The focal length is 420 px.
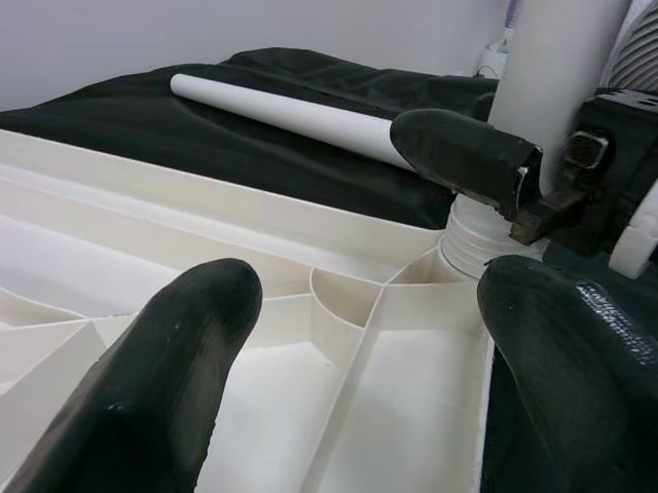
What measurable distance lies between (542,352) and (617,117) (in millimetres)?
99

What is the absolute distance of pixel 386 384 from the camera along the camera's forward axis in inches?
7.34

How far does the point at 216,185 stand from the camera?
0.276 m

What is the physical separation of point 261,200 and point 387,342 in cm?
12.1

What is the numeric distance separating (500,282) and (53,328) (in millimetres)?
179

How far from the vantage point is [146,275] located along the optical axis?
243mm

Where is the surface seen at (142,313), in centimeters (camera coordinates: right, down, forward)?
(-3.2, 1.2, 7.0)

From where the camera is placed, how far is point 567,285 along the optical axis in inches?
2.94

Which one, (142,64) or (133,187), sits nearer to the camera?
(133,187)

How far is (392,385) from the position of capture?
18.6 centimetres

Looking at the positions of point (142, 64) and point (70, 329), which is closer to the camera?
point (70, 329)

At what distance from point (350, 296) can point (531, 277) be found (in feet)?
0.417

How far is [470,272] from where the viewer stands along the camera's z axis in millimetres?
194

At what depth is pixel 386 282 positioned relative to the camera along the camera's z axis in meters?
0.229

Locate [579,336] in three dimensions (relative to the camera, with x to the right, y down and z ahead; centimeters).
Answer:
(4.0, 1.5, 6.7)

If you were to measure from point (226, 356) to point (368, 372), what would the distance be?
120mm

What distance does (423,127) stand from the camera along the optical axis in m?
0.164

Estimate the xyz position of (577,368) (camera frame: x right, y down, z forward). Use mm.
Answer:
(39, 20, 66)

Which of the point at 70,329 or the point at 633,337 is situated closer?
the point at 633,337

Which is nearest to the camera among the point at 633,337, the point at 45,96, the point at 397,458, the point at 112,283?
the point at 633,337

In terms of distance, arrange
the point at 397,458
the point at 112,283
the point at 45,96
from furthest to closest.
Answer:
1. the point at 45,96
2. the point at 112,283
3. the point at 397,458

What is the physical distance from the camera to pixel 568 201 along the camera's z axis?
142 mm

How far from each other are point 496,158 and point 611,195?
0.128 ft
